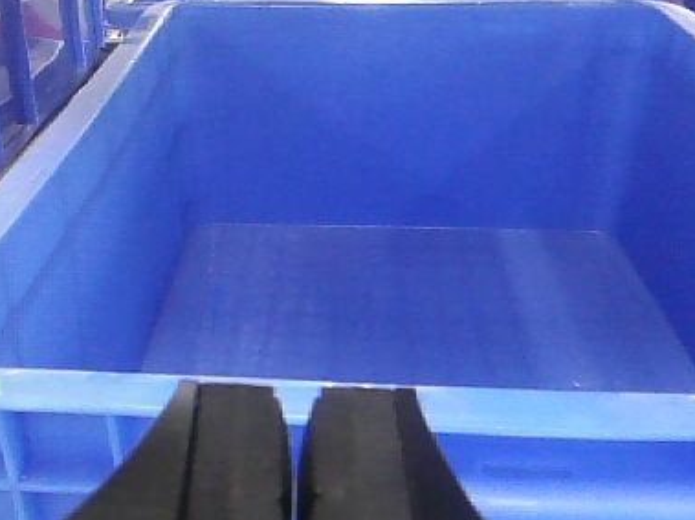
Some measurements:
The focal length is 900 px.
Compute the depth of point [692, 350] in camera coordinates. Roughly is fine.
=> Somewhere near 491 mm.
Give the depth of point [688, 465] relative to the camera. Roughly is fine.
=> Estimated at 211 mm.
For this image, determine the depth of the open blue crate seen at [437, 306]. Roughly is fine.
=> 542 mm, roughly.
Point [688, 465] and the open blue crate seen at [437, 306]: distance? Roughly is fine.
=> Estimated: 332 mm.
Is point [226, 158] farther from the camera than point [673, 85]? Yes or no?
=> Yes
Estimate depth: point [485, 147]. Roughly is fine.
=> Roughly 609 mm.
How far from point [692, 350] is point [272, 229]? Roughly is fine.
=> Just about 276 mm.
